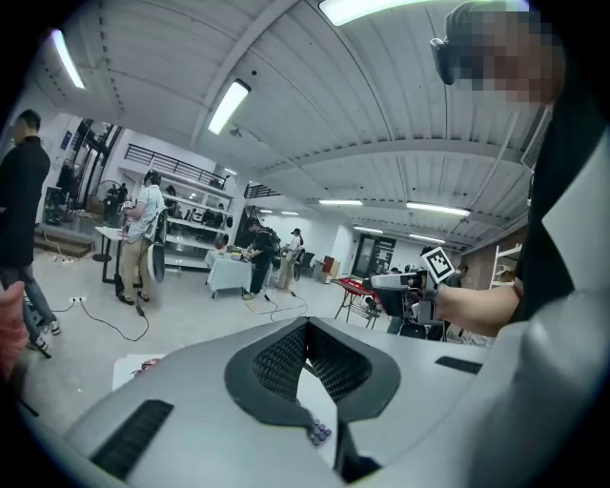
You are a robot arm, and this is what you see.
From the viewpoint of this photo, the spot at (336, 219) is 5.08 meters away.
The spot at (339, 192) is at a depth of 3.92 meters.
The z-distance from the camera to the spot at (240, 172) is 3.49 meters.
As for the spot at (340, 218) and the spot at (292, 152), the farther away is the spot at (340, 218).
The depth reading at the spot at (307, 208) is 5.24 meters.
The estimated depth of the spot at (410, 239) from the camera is 4.37 meters.
